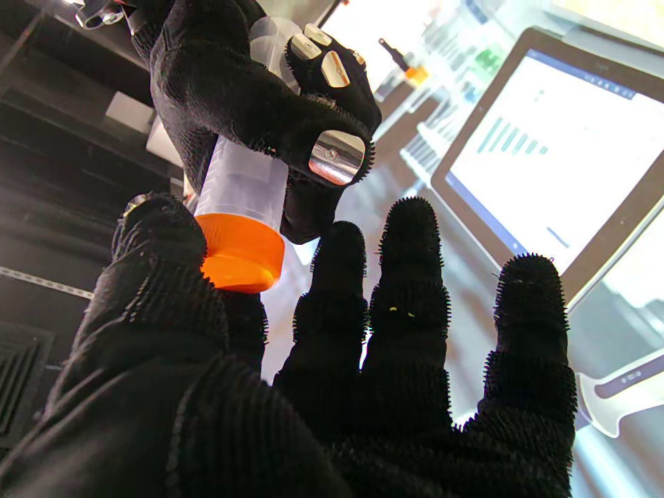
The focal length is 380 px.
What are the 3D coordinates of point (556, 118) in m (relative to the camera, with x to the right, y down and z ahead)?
(0.401, -0.234, 0.702)

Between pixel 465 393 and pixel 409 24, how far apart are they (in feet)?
3.061

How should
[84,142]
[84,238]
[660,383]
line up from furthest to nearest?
1. [84,142]
2. [84,238]
3. [660,383]

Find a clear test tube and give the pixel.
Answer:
[244, 179]

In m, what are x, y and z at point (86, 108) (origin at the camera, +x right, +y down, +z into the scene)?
(-2.560, -1.457, 3.753)

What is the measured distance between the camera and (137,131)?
3852mm

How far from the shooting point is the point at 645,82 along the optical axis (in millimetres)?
620

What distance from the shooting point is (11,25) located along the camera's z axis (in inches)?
144.21

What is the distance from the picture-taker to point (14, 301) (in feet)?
7.240

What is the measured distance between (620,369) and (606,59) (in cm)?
51.9

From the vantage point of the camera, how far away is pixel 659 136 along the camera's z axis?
1.910 feet

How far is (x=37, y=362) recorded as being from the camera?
1798 mm

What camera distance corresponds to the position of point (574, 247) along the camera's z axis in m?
0.603

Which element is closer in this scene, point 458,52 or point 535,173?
point 535,173

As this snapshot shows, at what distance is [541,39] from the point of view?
775mm

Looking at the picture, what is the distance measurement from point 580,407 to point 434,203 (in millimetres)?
442

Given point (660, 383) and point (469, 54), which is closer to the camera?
point (660, 383)

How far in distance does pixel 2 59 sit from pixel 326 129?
195.06 inches
